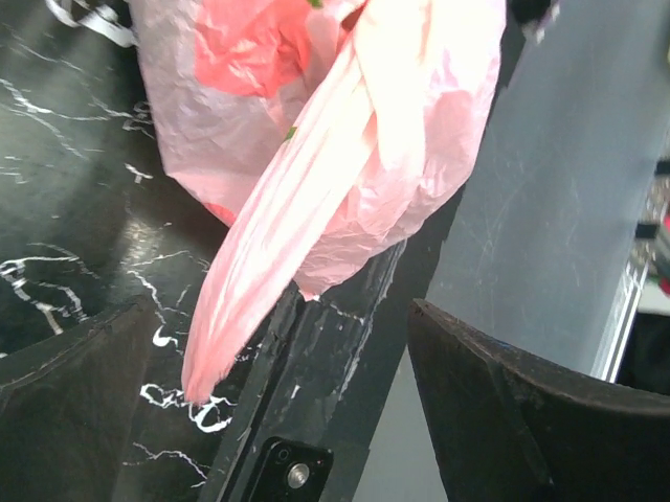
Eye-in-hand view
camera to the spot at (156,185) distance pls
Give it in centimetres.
I'd say 27.4 centimetres.
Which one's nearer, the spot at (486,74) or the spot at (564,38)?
The spot at (486,74) is the nearer one.
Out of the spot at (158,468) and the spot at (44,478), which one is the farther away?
It's the spot at (158,468).
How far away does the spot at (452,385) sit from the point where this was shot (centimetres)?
Depth: 11.3 centimetres.
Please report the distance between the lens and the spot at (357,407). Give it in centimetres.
Maybe 39.9 centimetres.
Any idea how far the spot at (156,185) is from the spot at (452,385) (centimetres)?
22.6 centimetres or so.
